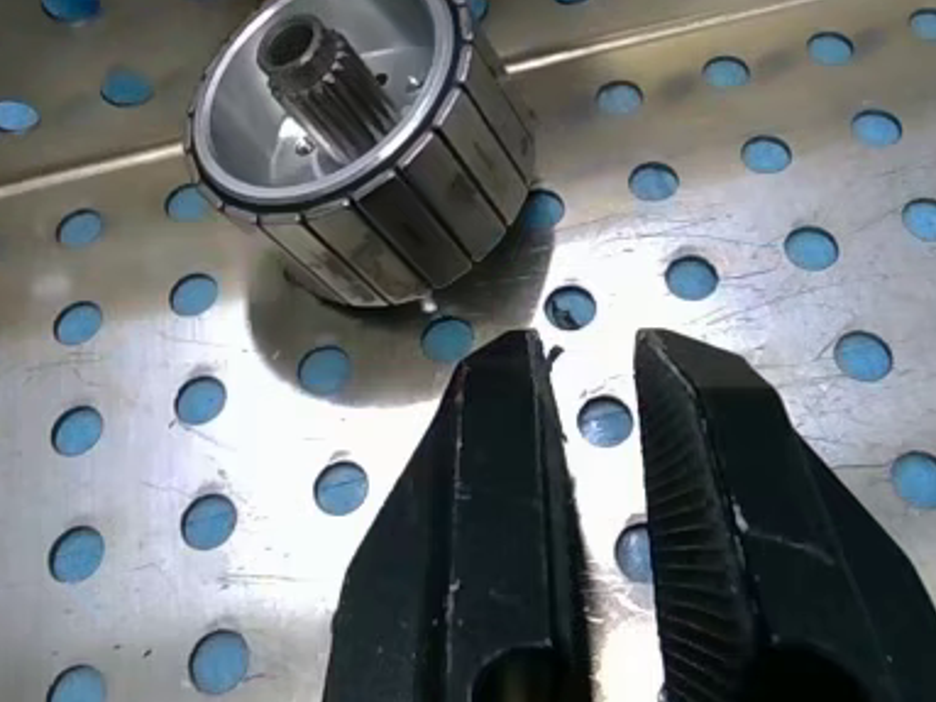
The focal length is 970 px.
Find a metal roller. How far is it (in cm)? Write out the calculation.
Location: (358, 133)
Endpoints: (255, 15), (490, 251)
Size in the image = √((490 − 255)² + (251 − 15)²) = 333 px
Physical size ≈ 3.6 cm
Depth = focal length × physical size / size in the image = 970 × 3.6 / 333 = 10.5 cm
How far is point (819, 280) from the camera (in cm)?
11.2
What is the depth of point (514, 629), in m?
0.060
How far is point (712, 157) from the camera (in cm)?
12.1
